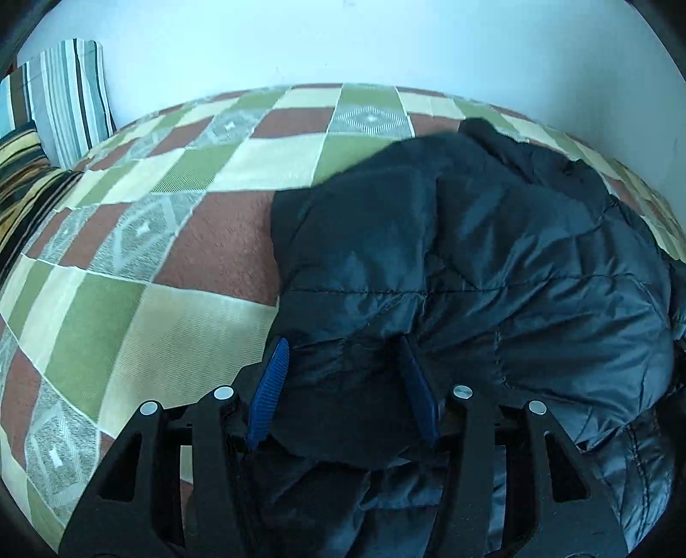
Prompt: Which is the more faraway one, the checked bedspread located at [129, 308] or pixel [230, 166]?
[a] the checked bedspread located at [129, 308]
[b] pixel [230, 166]
Response: b

Prompt: Tell me the distance from the camera to pixel [367, 477].
[a] 8.6 cm
[b] 16.0 cm
Response: a

Prompt: What depth would a depth sensor at the camera report for pixel [206, 369]?
[a] 11.5 cm
[b] 6.6 cm
Response: a

Prompt: So is pixel [485, 310] further from the camera than 16 cm, would you say?
[a] Yes
[b] No
Response: b

Prompt: what depth is pixel [543, 180] at
[a] 17.3 cm
[b] 35.5 cm
Response: a

Prompt: From this vantage point, how far off is pixel [168, 343]?
[a] 8.7 cm
[b] 6.1 cm
[c] 12.2 cm
Response: c

Prompt: Report the depth value at pixel [371, 301].
[a] 11.8 cm
[b] 18.6 cm
[c] 4.7 cm
[d] 7.5 cm
Response: a

